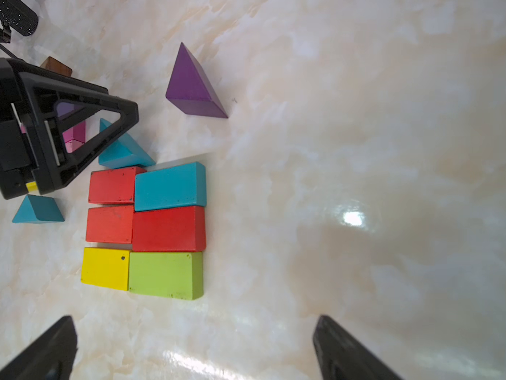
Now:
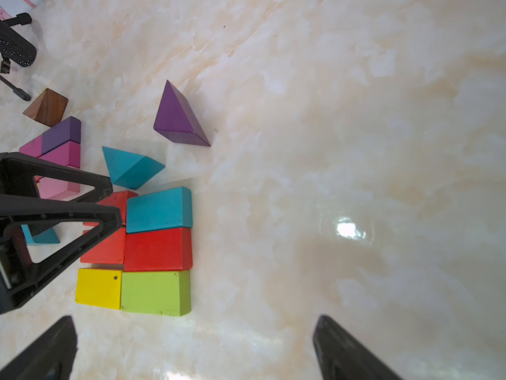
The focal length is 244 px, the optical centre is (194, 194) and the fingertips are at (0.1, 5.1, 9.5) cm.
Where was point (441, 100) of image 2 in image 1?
out of view
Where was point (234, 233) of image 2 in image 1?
[253, 213]
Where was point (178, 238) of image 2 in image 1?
[191, 217]
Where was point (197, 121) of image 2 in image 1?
[213, 90]
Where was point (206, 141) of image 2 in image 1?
[223, 112]
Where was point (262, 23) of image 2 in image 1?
out of view
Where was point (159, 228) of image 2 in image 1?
[170, 206]
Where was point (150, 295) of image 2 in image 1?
[159, 277]
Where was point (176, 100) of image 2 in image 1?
[191, 64]
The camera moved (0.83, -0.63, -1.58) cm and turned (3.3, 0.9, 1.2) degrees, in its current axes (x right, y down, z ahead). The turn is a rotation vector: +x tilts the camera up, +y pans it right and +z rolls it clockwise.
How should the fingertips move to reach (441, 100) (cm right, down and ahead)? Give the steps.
Match in image 1: out of view, so can't triangulate
Depth ≈ 13.6 cm
Right of the camera ≈ 13.8 cm
Down from the camera ≈ -4.9 cm
From the fingertips = (right, down, depth) - fingertips = (13.8, -4.9, 13.6) - (0.1, 5.1, 9.5) = (13.7, -10.0, 4.1) cm
Would closing now pinch that exact spot? no
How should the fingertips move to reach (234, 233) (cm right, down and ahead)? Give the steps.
Match in image 1: (253, 213)
Lens distortion: small
Without the rotation = (253, 213) rotated by (-3.3, -0.9, -1.2) degrees = (250, 226)
Parallax in x = 250 - 234 = 16 px
Pixels from centre = 250 - 194 = 56 px
Depth = (focal length * move right - pixels from centre * move ahead) / parallax = (244 * 0.83 - 56 * (-1.58)) / 16 = (202.52 - (-88.48)) / 16 = 291 / 16 = 18.2 cm
Right of the camera ≈ 3.0 cm
Down from the camera ≈ 2.7 cm
From the fingertips = (right, down, depth) - fingertips = (3.0, 2.7, 18.2) - (0.1, 5.1, 9.5) = (2.9, -2.4, 8.7) cm
Would closing now pinch that exact spot? no
